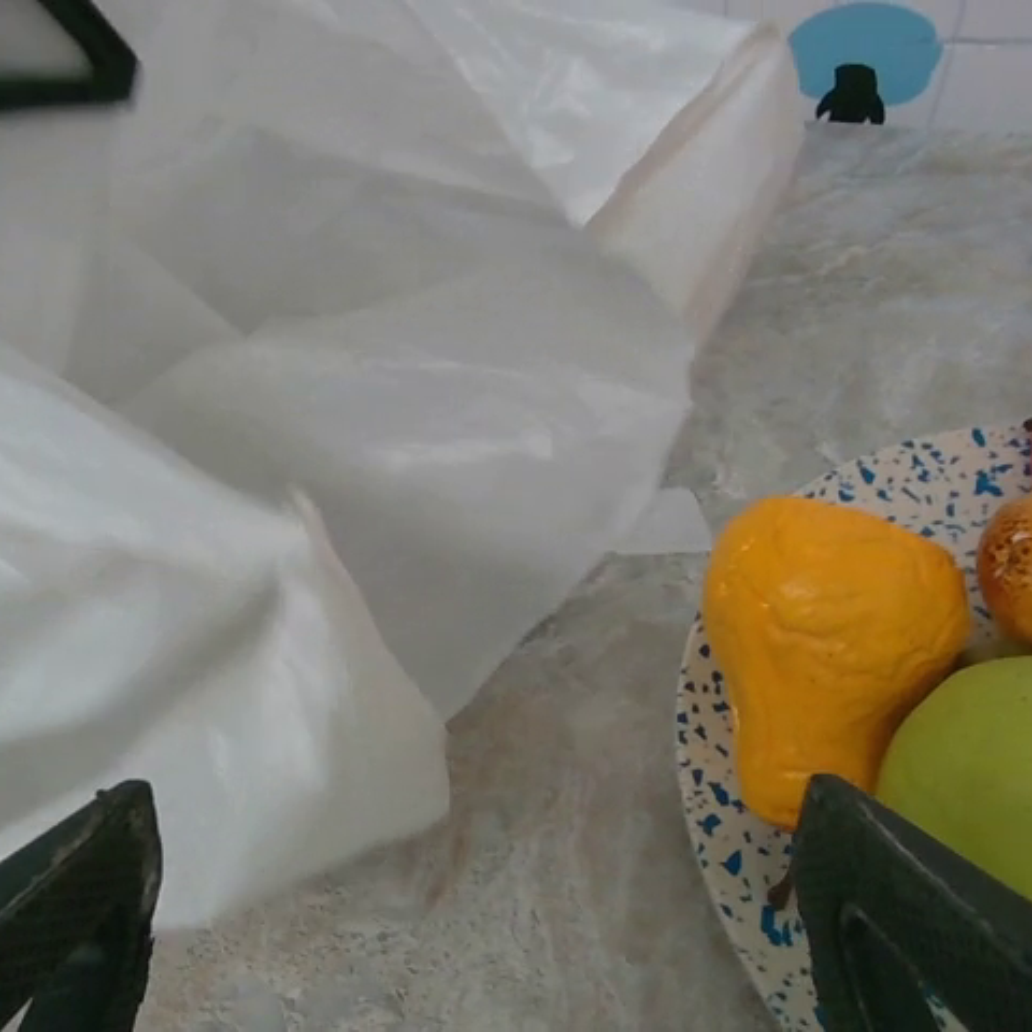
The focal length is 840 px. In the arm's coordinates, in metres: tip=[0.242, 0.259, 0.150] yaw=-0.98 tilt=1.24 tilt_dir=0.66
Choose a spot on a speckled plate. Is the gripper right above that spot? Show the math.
Speckled plate: pixel (938, 484)
Spot straight below the gripper: below the picture
Offset right in the picture ≈ 0.137 m
Offset up in the picture ≈ 0.172 m
Picture right, in the arm's axes = (cos(yaw), sin(yaw)) = (cos(-0.98), sin(-0.98)) = (0.557, -0.830)
Picture up, in the arm's axes = (-sin(yaw), cos(yaw)) = (0.830, 0.557)
Move = offset right × picture right + offset up × picture up = 0.137 × (0.557, -0.830) + 0.172 × (0.830, 0.557) = (0.219, -0.018) m
New position = tip + move = (0.242, 0.259) + (0.219, -0.018) = (0.461, 0.241) m
Distance to move = √(0.219² + (-0.018)²) = 0.220 m
Lined up (within 0.02 m)? 0.220 ≥ 0.02, so no
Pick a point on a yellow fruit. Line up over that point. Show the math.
Yellow fruit: pixel (833, 611)
Spot straight below the gripper: below the picture
Offset right in the picture ≈ 0.070 m
Offset up in the picture ≈ 0.081 m
Picture right, in the arm's axes = (cos(yaw), sin(yaw)) = (cos(-0.98), sin(-0.98)) = (0.557, -0.830)
Picture up, in the arm's axes = (-sin(yaw), cos(yaw)) = (0.830, 0.557)
Move = offset right × picture right + offset up × picture up = 0.070 × (0.557, -0.830) + 0.081 × (0.830, 0.557) = (0.106, -0.013) m
New position = tip + move = (0.242, 0.259) + (0.106, -0.013) = (0.348, 0.246) m
Distance to move = √(0.106² + (-0.013)²) = 0.107 m
Lined up to begin with (within 0.02 m)? 0.107 ≥ 0.02, so no
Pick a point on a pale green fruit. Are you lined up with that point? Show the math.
Pale green fruit: pixel (1015, 764)
Spot straight below the gripper: below the picture
Offset right in the picture ≈ 0.092 m
Offset up in the picture ≈ 0.039 m
Picture right, in the arm's axes = (cos(yaw), sin(yaw)) = (cos(-0.98), sin(-0.98)) = (0.557, -0.830)
Picture up, in the arm's axes = (-sin(yaw), cos(yaw)) = (0.830, 0.557)
Move = offset right × picture right + offset up × picture up = 0.092 × (0.557, -0.830) + 0.039 × (0.830, 0.557) = (0.084, -0.055) m
New position = tip + move = (0.242, 0.259) + (0.084, -0.055) = (0.326, 0.204) m
Distance to move = √(0.084² + (-0.055)²) = 0.100 m
Lined up (within 0.02 m)? 0.100 ≥ 0.02, so no
